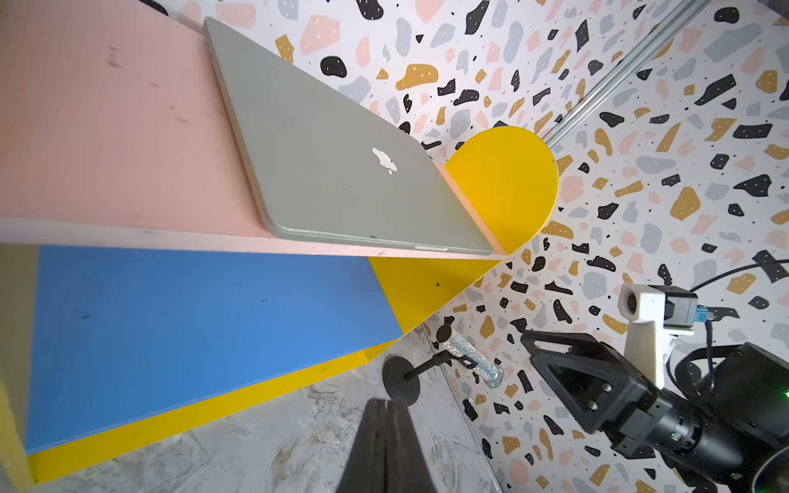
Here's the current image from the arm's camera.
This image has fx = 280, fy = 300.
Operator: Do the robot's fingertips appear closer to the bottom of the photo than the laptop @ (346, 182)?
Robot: yes
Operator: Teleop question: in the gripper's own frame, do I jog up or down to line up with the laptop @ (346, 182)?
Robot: up
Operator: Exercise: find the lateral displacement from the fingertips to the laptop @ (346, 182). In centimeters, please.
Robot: left: 3 cm
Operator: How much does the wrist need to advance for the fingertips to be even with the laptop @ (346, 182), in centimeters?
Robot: 15 cm
